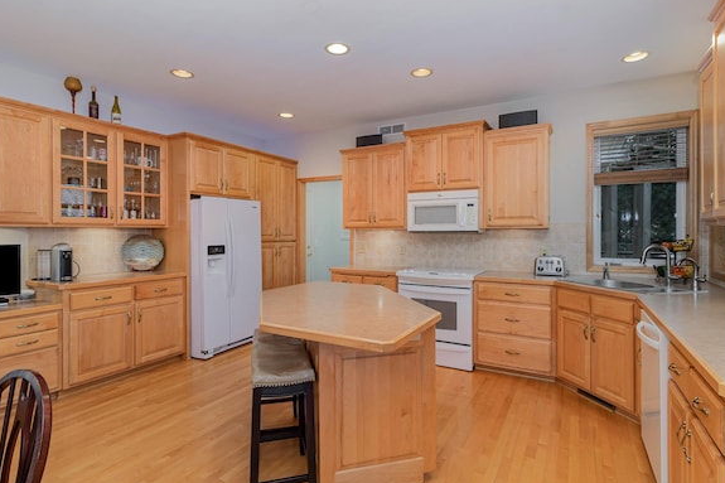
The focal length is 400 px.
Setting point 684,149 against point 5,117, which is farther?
point 684,149

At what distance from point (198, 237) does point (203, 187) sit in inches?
21.0

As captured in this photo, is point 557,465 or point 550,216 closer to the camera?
point 557,465

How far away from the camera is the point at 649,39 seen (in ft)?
9.16

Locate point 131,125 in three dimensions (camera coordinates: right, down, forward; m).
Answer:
(-2.32, -1.17, 3.96)

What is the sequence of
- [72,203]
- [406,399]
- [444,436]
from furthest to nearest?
1. [72,203]
2. [444,436]
3. [406,399]

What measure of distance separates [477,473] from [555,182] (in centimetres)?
280

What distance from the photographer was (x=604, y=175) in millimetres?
3720

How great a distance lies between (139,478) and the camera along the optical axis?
6.88 ft

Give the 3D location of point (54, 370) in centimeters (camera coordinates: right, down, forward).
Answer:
(-236, 99, 301)

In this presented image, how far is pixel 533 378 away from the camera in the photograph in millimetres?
3532

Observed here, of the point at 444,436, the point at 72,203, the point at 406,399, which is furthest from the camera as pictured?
the point at 72,203

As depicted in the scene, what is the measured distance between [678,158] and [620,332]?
181 centimetres

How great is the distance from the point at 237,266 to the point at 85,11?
8.62ft

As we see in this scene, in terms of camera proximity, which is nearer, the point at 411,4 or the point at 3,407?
the point at 411,4

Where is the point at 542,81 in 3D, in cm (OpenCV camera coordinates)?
(159, -141, 354)

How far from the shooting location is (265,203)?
4.96m

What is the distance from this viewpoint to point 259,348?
219 centimetres

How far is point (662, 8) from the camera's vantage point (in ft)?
7.89

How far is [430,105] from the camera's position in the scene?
13.6 ft

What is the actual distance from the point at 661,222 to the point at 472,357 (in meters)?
2.04

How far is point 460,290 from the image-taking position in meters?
3.69

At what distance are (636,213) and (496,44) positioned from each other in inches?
82.6
